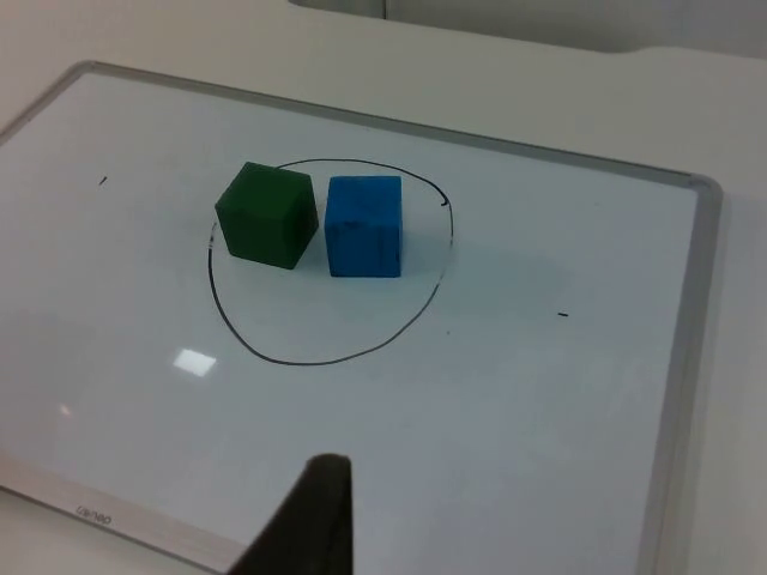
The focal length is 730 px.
> Printing this photo line by line beginning at the top, would the green cube at <267, 209> start printing earlier than the circle?
Yes.
> To tow the board at <499, 386> toward the nearer side edge of the picture, do you pull it right?
Yes.
